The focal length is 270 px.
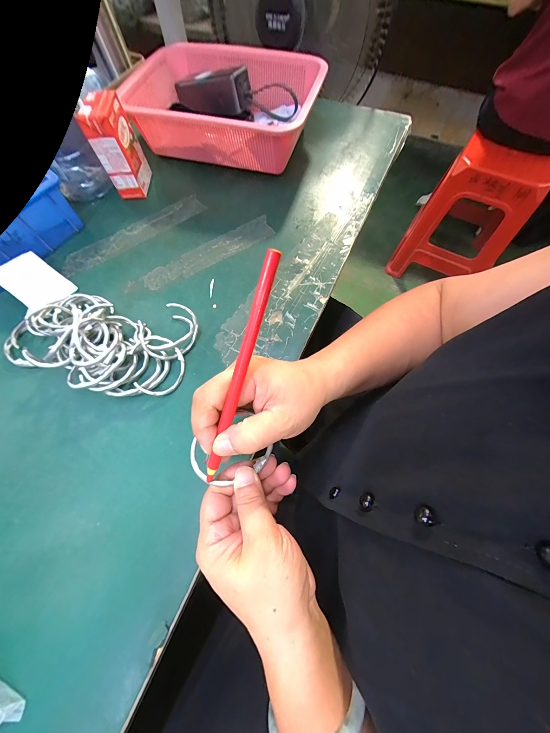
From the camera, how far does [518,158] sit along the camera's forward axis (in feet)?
2.774

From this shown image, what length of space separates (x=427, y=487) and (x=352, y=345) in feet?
0.420

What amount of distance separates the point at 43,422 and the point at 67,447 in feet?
0.146

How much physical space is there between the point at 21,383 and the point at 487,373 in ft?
1.489

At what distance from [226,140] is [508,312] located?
43.6 centimetres

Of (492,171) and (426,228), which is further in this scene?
(426,228)

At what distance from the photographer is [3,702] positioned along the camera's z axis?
0.203 metres

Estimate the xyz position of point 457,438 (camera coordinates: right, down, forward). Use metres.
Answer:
(0.108, 0.043, 0.157)

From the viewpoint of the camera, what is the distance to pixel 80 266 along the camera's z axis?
0.380m

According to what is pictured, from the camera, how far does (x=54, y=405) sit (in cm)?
30.1

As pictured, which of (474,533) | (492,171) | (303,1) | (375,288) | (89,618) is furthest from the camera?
(375,288)

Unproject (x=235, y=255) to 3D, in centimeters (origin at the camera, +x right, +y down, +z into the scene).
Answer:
(-5.7, -15.8, 38.0)

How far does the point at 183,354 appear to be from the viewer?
0.318 meters

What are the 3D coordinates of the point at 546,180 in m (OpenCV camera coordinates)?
(0.854, -0.586, 0.838)

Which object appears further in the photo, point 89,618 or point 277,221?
point 277,221

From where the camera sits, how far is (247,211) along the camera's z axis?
0.414 meters

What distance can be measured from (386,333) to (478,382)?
0.355 ft

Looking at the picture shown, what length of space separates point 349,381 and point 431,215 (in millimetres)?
1149

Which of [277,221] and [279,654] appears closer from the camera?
[279,654]

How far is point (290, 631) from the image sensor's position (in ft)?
0.523

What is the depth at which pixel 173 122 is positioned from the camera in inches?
15.47

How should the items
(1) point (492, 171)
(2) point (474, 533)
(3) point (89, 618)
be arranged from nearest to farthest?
(2) point (474, 533), (3) point (89, 618), (1) point (492, 171)

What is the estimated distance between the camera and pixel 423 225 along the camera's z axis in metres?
1.089
